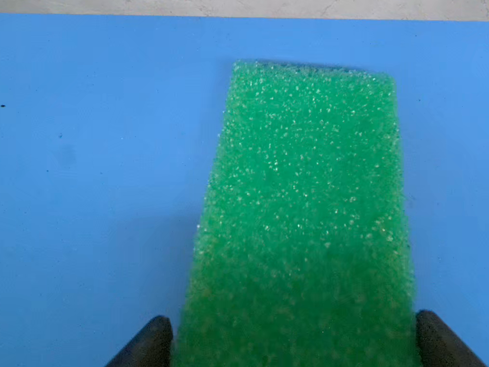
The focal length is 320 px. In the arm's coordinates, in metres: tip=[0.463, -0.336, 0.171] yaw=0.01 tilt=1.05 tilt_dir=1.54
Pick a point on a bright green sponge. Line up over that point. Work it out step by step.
Bright green sponge: at (301, 237)
Spot straight below the gripper: (292, 336)
Error right in the picture ≈ 0.002 m
Error up in the picture ≈ 0.024 m
Picture right, in the arm's axes = (cos(yaw), sin(yaw)) = (cos(0.01), sin(0.01)) = (1.000, 0.010)
Picture up, in the arm's axes = (-sin(yaw), cos(yaw)) = (-0.010, 1.000)
Move = error right × picture right + error up × picture up = 0.002 × (1.000, 0.010) + 0.024 × (-0.010, 1.000) = (0.002, 0.024) m
New position = tip + move = (0.463, -0.336) + (0.002, 0.024) = (0.465, -0.312) m
Distance to move = √(0.002² + 0.024²) = 0.024 m
Lined up before moving (within 0.02 m)? 0.024 ≥ 0.02, so no
